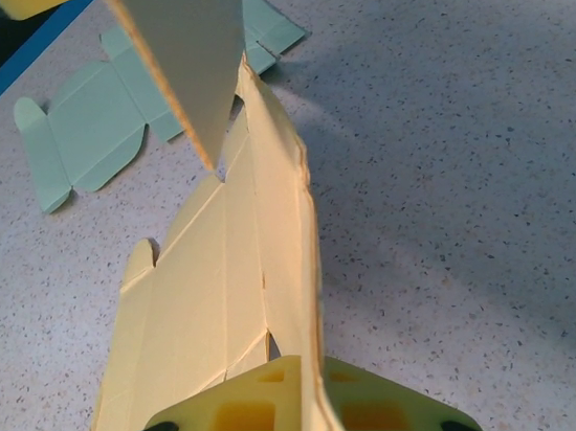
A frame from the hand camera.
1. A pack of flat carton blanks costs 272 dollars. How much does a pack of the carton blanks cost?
A pack of the carton blanks costs 272 dollars.
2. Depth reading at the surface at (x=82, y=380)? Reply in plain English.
The camera sees the surface at (x=82, y=380) at a depth of 0.316 metres.
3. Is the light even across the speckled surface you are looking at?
No, soft shadows fall across it
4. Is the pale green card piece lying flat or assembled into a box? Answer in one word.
Flat
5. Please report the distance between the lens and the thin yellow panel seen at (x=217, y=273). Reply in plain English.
Relative to the camera, the thin yellow panel seen at (x=217, y=273) sits at a depth of 0.233 metres.
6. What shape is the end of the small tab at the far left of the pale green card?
The end of the tab is rounded.
